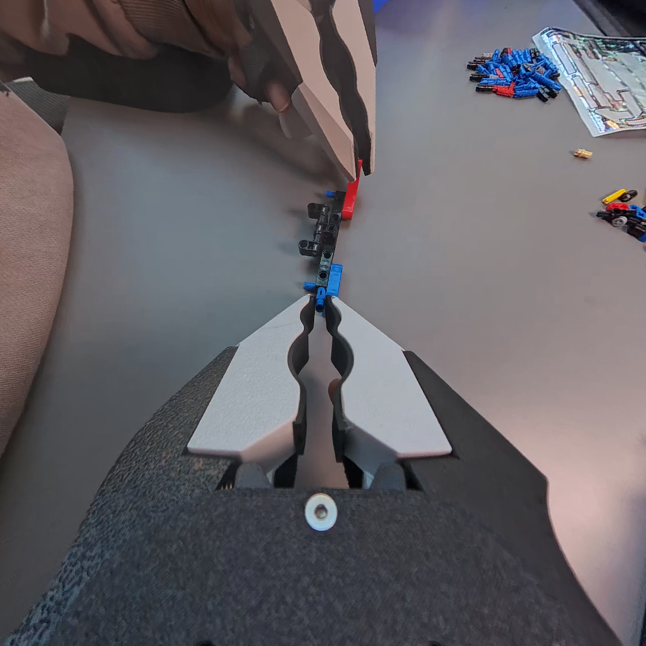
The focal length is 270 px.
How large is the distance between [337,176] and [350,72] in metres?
0.064

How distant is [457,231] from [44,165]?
0.993 feet

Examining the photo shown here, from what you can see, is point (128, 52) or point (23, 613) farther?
point (128, 52)

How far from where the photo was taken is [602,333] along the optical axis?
0.185 metres

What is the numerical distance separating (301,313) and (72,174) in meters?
0.238

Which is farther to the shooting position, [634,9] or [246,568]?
[634,9]

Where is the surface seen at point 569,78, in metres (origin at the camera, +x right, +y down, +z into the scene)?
(0.256, -0.253, 0.281)

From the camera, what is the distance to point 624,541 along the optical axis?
0.143 m

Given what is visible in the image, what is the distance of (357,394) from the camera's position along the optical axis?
7.8 centimetres

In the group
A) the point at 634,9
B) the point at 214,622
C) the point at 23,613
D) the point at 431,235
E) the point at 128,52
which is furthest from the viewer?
the point at 634,9

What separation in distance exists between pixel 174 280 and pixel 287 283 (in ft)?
0.251

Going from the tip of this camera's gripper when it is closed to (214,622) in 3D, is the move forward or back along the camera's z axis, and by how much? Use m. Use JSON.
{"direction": "back", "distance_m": 0.115}

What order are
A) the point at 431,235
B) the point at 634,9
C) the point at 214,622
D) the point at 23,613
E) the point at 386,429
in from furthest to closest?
the point at 634,9, the point at 431,235, the point at 23,613, the point at 386,429, the point at 214,622

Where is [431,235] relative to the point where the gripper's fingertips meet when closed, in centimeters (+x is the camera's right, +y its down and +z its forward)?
(8.3, -5.3, 5.5)

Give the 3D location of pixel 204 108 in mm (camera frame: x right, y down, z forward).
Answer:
(-108, -194, 245)

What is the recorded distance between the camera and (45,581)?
12.6 cm

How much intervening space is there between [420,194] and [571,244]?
12.2 cm

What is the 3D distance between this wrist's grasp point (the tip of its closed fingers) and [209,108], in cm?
22.8

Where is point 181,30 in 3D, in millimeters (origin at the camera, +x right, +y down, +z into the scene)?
(-110, -228, 212)

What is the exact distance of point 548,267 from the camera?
0.202m

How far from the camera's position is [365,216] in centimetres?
21.2

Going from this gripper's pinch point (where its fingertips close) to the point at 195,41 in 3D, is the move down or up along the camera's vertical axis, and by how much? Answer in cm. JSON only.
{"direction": "up", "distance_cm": 21.1}

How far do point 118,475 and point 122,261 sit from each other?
0.581 feet

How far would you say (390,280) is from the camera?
192mm

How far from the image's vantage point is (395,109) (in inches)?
10.16

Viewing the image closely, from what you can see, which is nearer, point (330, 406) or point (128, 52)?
point (330, 406)

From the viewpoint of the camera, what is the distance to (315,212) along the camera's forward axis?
19.2cm
